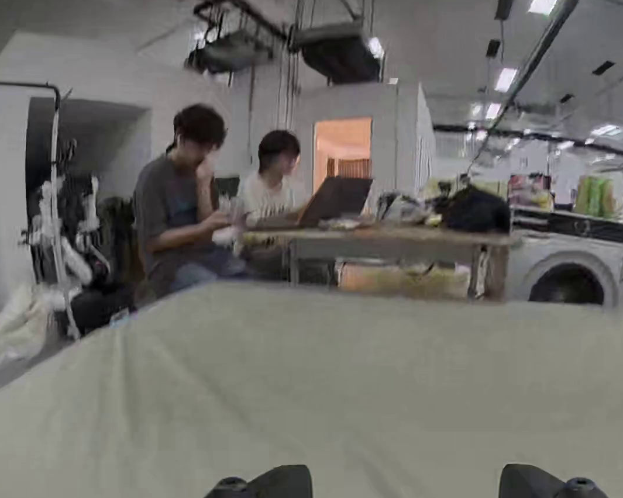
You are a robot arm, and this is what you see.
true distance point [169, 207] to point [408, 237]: 1.00 meters
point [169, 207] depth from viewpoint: 1.40 meters
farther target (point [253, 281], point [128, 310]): point [128, 310]
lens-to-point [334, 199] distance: 1.30 meters
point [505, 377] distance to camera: 0.43 meters
